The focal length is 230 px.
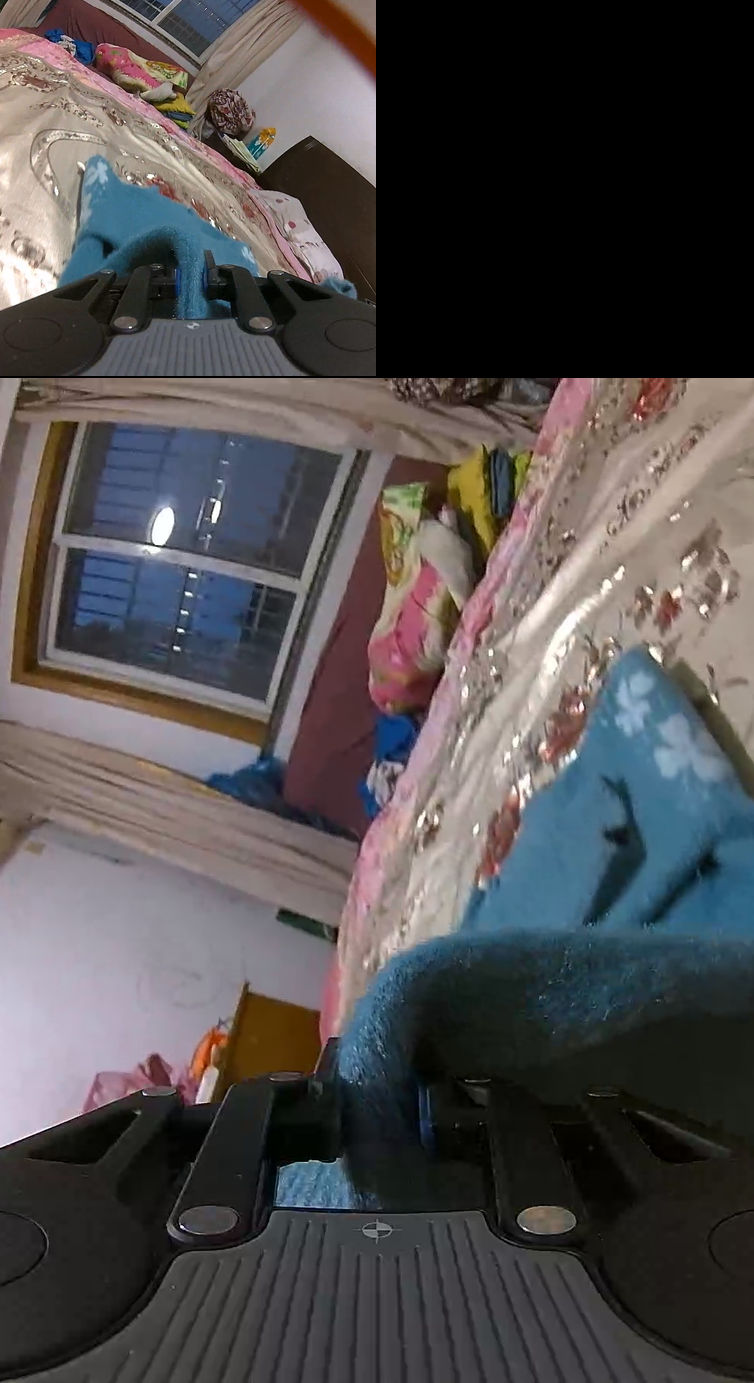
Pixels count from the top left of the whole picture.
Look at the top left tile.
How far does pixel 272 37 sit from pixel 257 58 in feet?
1.017

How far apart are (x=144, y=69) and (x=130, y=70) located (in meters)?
0.186

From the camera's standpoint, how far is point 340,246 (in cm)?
108.5

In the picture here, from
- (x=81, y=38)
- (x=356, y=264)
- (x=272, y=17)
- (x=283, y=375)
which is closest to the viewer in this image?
(x=283, y=375)

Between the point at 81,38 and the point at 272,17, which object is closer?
the point at 81,38

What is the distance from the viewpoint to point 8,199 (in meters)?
0.205

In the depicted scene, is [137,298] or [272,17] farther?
[272,17]

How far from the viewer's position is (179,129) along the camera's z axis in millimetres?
1281

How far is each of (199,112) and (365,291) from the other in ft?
6.626

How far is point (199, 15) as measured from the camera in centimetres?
195.0

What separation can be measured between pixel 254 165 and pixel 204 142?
0.648 metres

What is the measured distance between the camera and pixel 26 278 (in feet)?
0.528

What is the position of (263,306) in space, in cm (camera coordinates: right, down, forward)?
(2.5, 3.9, 6.6)

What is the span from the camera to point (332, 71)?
1701 mm

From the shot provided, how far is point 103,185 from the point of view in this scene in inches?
11.40

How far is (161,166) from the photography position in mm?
649

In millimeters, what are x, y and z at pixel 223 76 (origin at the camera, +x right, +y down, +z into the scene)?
(345, -1113, 2082)
